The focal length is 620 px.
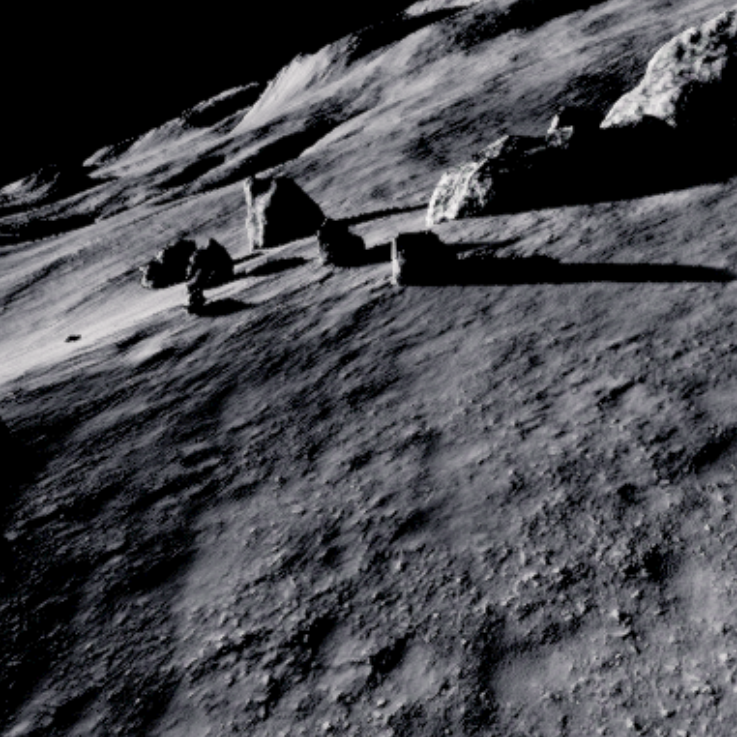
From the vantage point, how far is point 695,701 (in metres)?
5.87

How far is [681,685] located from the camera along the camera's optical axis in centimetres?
603

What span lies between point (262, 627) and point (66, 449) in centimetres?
791

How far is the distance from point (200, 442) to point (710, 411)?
8.96 meters

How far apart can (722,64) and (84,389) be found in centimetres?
2741

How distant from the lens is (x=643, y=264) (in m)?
15.0

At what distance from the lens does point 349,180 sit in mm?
62340

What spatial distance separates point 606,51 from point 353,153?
32568mm

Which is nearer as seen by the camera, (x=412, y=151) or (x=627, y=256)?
(x=627, y=256)

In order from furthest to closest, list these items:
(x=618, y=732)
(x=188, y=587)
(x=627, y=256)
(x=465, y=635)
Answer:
(x=627, y=256)
(x=188, y=587)
(x=465, y=635)
(x=618, y=732)

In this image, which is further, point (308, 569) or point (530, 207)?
point (530, 207)

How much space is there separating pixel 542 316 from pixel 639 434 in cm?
469

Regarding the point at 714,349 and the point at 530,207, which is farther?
the point at 530,207

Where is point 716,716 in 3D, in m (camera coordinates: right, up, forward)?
(3.23, -3.26, 5.71)

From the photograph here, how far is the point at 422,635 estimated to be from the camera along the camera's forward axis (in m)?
7.15

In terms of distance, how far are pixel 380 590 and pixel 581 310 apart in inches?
322

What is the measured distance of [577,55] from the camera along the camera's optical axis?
8810cm

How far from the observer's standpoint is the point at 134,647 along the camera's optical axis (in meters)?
7.82

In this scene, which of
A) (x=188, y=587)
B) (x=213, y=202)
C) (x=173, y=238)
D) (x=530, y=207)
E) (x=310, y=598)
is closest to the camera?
(x=310, y=598)

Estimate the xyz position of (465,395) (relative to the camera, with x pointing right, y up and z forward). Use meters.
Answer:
(1.74, -0.56, 11.72)

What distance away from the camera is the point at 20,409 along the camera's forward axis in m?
15.6

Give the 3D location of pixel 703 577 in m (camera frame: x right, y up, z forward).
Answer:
(3.75, -2.39, 7.13)

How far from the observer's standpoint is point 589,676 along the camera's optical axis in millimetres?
6297
